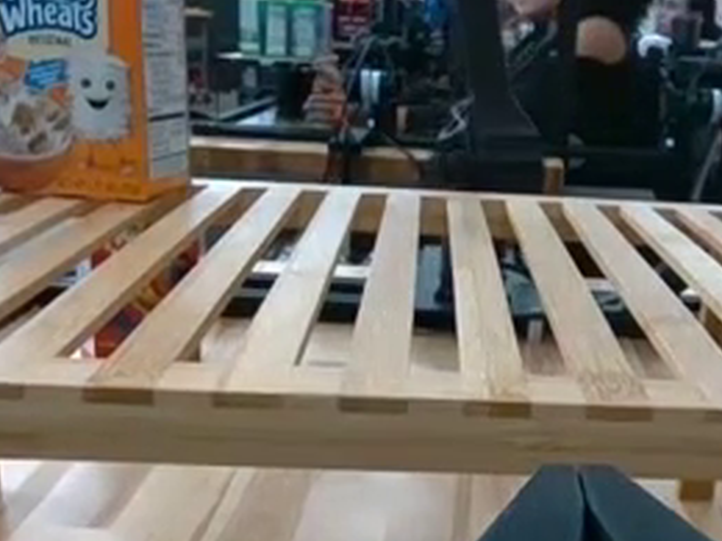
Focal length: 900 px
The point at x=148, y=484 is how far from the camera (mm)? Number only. 511
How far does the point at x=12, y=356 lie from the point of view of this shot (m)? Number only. 0.217
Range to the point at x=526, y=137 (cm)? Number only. 72.3
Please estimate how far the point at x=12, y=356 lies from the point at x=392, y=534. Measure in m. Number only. 0.281
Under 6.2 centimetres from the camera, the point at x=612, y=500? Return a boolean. false
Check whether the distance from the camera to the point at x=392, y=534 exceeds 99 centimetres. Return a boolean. false
